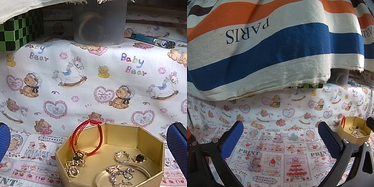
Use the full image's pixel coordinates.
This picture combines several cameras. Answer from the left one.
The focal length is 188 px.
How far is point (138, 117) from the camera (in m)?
0.269
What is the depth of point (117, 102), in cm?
26.3
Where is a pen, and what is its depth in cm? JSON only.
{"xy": [153, 40], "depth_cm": 26.8}
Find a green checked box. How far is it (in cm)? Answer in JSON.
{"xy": [3, 37], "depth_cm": 22.0}
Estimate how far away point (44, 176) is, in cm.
20.0
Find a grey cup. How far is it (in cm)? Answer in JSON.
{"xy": [99, 25], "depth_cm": 25.0}
